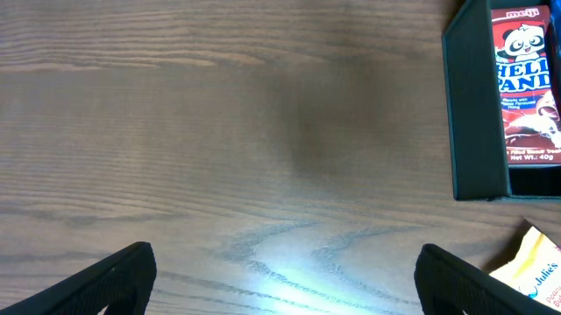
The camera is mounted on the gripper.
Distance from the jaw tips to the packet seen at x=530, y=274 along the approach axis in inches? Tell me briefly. Roughly 4.2 in ahead of the tips.
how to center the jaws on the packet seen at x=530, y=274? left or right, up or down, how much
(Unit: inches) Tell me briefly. Roughly 8.6 in to the right and 5.1 in down.
